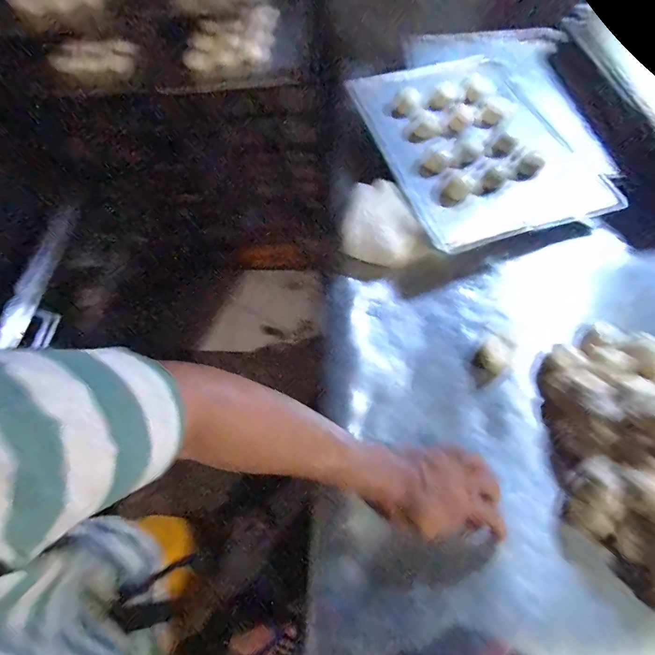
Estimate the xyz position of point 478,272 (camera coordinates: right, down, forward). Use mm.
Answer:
(247, -89, 593)

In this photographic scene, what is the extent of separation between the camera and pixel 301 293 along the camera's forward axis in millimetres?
599

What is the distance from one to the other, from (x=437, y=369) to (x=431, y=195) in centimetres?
29.0

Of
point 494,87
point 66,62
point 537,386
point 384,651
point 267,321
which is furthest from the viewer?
point 66,62

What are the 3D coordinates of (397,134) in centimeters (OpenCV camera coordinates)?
(13.0, -35.9, 67.4)

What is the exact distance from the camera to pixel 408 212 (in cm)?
57.3

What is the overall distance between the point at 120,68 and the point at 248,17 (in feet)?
1.127

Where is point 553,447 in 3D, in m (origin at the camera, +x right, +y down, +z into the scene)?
(0.284, 0.150, 0.455)

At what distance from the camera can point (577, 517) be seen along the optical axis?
1.372 feet

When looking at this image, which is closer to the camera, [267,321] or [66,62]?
[267,321]

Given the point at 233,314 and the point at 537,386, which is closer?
the point at 537,386

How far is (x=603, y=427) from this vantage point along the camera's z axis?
1.401ft

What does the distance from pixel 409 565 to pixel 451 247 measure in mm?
434

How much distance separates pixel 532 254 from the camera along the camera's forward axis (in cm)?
59.7

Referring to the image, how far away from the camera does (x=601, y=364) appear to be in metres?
0.470

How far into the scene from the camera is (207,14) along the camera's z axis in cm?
81.8

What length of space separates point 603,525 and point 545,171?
54.4cm

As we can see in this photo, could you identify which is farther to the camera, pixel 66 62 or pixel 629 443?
pixel 66 62

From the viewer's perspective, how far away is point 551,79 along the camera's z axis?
0.706 meters

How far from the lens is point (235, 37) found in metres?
0.825

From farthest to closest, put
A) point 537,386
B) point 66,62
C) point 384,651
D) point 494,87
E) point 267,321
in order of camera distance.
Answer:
point 66,62, point 494,87, point 267,321, point 537,386, point 384,651

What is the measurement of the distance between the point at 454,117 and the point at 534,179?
19.0 cm

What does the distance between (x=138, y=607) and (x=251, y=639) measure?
153 mm
